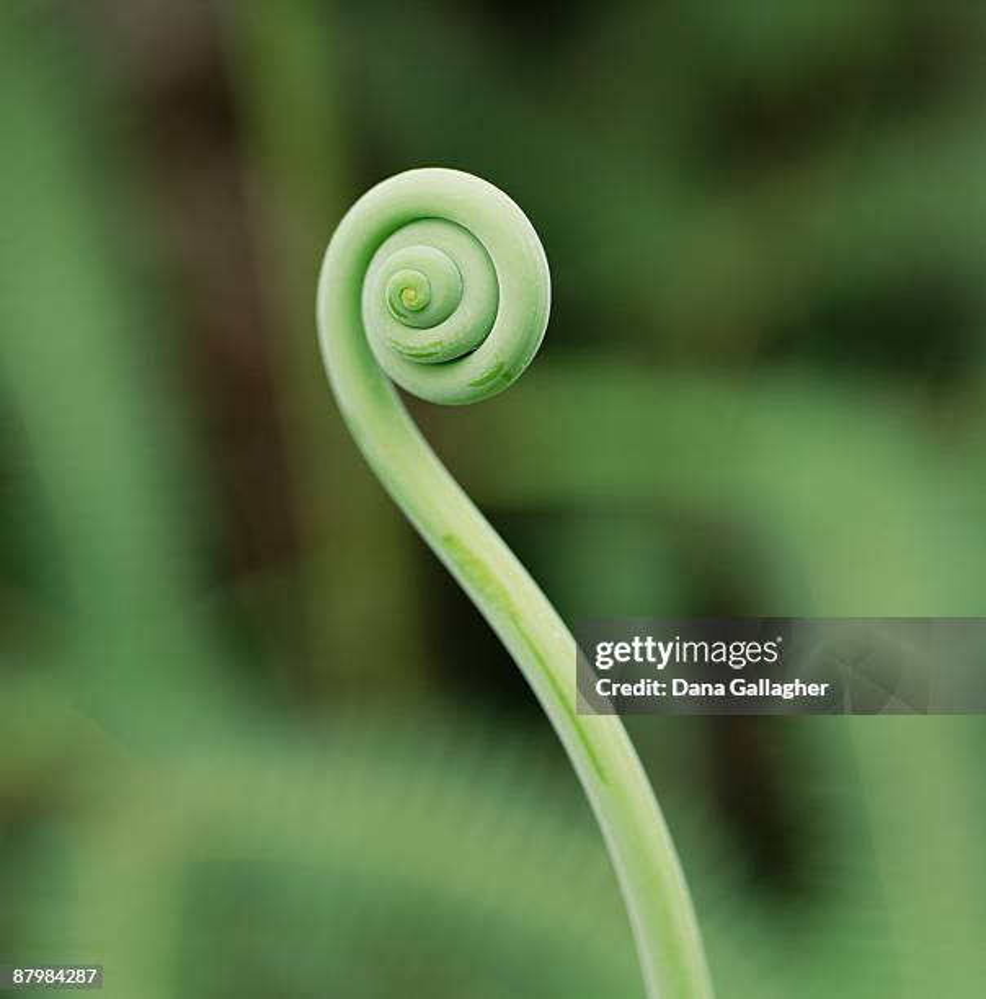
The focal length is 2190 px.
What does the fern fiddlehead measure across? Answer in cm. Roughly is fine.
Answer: 2
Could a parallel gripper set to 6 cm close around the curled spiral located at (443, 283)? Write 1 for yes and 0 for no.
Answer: 1
